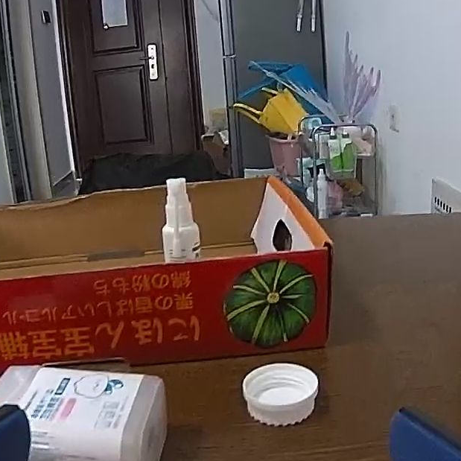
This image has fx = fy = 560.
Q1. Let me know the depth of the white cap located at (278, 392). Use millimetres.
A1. Approx. 298 millimetres

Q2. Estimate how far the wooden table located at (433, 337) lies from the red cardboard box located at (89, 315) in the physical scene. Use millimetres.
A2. Approx. 232 millimetres

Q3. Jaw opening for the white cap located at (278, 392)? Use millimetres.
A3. Approx. 41 millimetres

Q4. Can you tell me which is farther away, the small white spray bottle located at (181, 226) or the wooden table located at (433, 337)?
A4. The small white spray bottle

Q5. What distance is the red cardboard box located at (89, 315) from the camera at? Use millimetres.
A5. Approx. 341 millimetres

